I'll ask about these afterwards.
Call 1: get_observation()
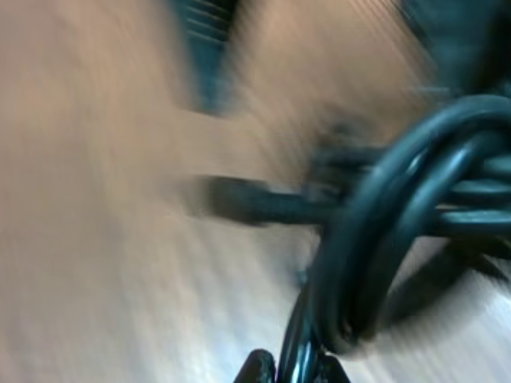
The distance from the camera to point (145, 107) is 0.53 meters.
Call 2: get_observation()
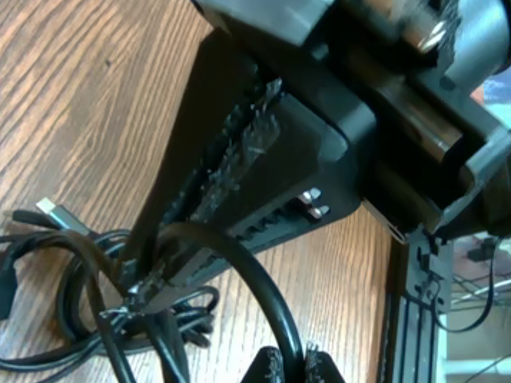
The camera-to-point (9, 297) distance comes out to 0.26 meters.
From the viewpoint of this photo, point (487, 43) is 0.12 meters away.
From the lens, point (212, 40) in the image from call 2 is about 0.13 meters away.
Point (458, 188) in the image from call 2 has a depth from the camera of 0.12 meters.
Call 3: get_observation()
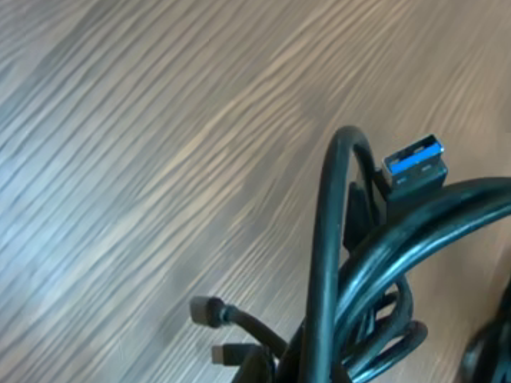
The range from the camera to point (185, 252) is 0.35 meters.
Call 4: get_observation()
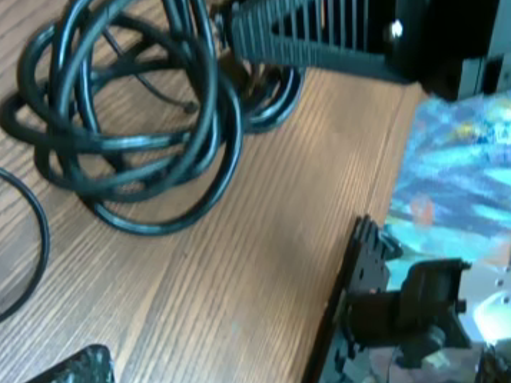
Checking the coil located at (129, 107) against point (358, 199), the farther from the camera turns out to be point (358, 199).
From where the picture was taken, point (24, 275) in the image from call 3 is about 0.30 meters away.
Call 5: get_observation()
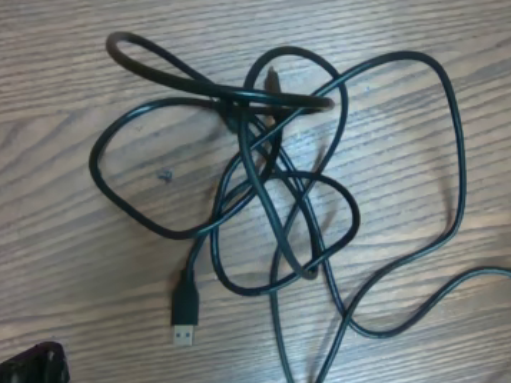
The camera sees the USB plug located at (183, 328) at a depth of 0.31 meters.
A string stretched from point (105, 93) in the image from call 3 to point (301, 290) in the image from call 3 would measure 0.22 meters.
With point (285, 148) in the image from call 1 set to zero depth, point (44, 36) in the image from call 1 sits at 0.13 meters.
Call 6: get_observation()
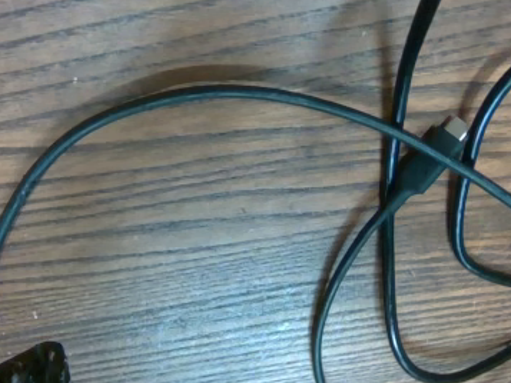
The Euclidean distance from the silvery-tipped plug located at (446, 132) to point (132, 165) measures 0.11 meters.
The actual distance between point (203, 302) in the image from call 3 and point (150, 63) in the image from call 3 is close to 0.19 meters.
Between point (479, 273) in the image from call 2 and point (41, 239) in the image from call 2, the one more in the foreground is point (41, 239) in the image from call 2.
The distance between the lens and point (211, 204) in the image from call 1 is 0.46 meters.
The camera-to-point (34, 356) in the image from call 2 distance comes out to 0.26 meters.
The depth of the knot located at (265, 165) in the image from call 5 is 0.31 meters.
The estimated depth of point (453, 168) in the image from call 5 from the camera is 0.32 meters.
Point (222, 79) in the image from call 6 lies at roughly 0.16 meters from the camera.
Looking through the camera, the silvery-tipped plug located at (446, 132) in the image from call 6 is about 0.16 meters away.
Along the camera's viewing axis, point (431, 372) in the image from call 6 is 0.20 meters out.
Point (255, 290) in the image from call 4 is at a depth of 0.48 meters.
